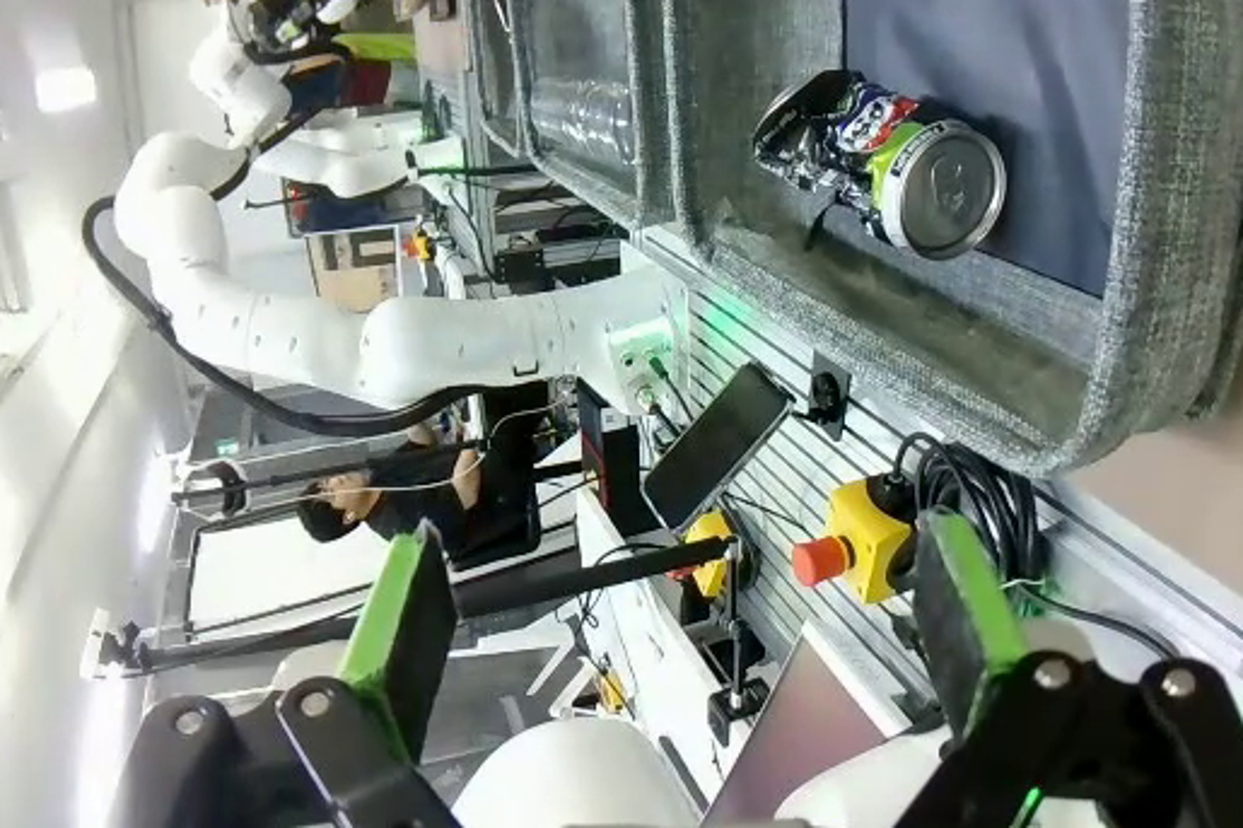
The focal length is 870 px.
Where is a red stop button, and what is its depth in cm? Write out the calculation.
Pixel: (817, 558)
Opposite edges: (792, 569), (850, 552)
Size in the image = √((850 - 792)² + (569 - 552)²) = 60 px
Physical size ≈ 5.0 cm
Depth = focal length × physical size / size in the image = 870 × 5.0 / 60 = 72.5 cm
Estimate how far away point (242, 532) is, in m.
3.991
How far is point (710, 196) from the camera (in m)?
0.470
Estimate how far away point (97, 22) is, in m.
4.167
